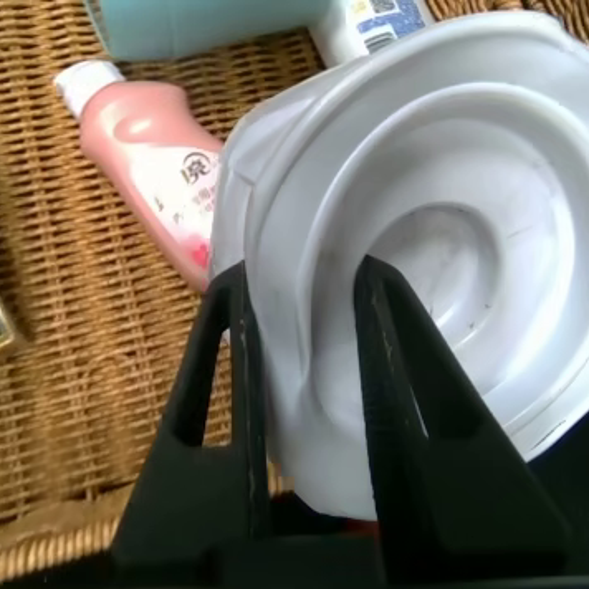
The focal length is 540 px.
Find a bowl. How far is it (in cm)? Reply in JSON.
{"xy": [485, 249], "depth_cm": 13.4}
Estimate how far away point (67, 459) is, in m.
0.221
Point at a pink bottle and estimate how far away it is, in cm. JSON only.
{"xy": [144, 158], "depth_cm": 21.6}
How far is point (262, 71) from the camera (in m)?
0.269
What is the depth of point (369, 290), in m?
0.113
